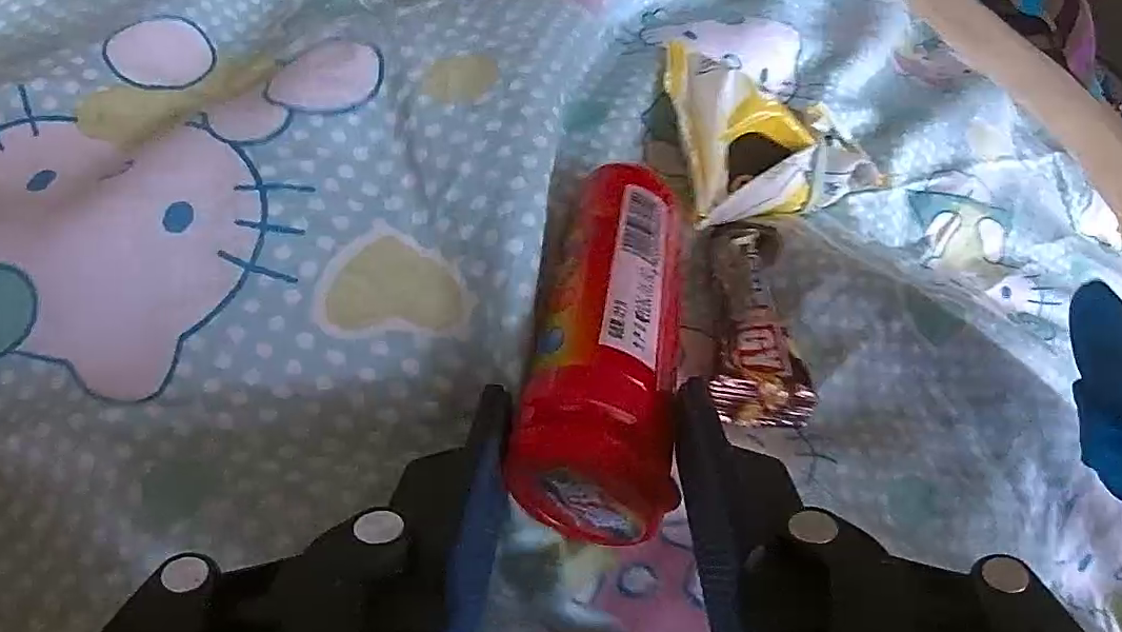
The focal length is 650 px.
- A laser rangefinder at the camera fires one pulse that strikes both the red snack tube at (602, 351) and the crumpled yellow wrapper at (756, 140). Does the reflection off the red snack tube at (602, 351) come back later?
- No
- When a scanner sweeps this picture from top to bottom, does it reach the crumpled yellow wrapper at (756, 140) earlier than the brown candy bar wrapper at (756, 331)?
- Yes
